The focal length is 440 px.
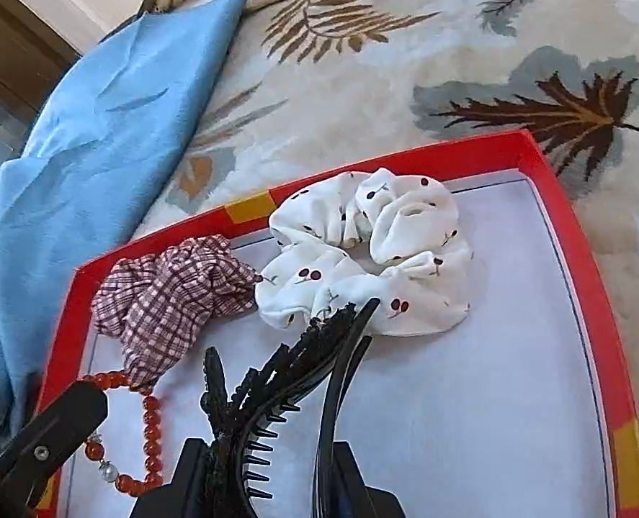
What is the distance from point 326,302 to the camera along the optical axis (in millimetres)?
146

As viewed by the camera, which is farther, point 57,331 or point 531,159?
point 57,331

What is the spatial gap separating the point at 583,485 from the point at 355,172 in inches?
5.91

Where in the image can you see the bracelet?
[135, 439]

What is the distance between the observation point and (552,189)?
15.7 cm

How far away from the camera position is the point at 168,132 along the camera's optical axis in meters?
0.339

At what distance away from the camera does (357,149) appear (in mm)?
248

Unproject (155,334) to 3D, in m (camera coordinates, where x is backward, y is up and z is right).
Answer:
(-0.172, -0.030, -0.068)

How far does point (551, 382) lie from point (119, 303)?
187mm

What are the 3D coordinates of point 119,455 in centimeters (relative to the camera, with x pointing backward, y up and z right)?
(-18.7, -9.5, -9.8)

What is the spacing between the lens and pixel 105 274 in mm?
255

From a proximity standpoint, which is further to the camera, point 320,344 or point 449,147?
point 449,147

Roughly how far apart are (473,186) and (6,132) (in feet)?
3.307

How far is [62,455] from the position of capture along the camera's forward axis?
0.120 m

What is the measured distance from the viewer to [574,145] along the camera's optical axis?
0.625 feet

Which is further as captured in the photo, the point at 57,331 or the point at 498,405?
the point at 57,331

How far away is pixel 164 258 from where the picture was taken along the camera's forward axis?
0.206m

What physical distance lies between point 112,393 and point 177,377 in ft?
0.160
